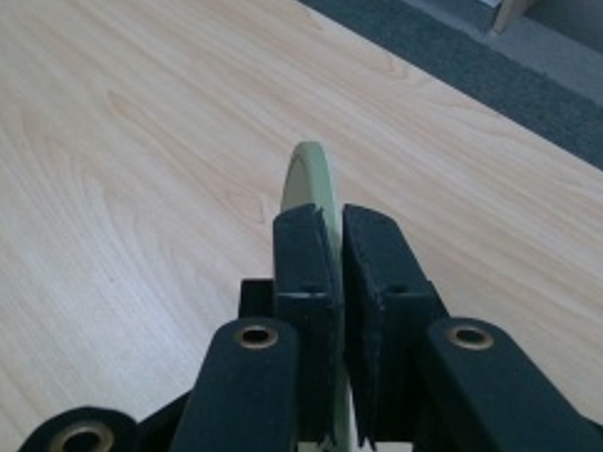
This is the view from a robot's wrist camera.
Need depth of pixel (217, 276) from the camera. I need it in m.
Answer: That's 0.294 m.
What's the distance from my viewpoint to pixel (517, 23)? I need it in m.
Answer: Its depth is about 1.481 m.
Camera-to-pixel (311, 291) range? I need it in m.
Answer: Approximately 0.078 m.
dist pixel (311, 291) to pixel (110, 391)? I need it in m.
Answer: That's roughly 0.210 m.
